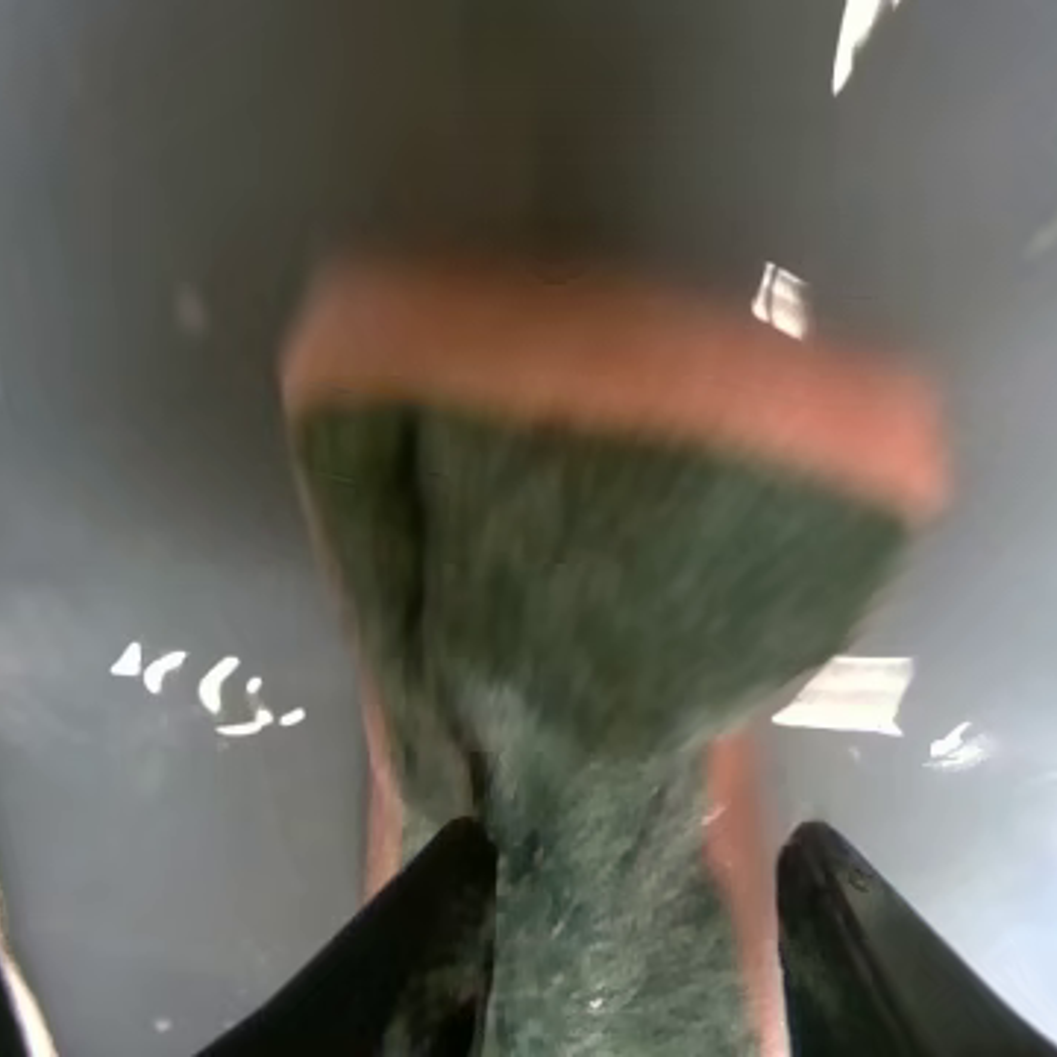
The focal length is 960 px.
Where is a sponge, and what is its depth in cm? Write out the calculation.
Position in the image: (576, 559)
Edges: (496, 898), (650, 286)
Size in pixels = sqrt((650 - 496)^2 + (898 - 286)^2) = 631 px
True size ≈ 6.0 cm
Distance = focal length * true size / size in pixels = 960 * 6.0 / 631 = 9.1 cm
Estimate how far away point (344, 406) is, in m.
0.09
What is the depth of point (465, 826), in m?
0.09
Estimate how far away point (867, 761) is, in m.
0.12
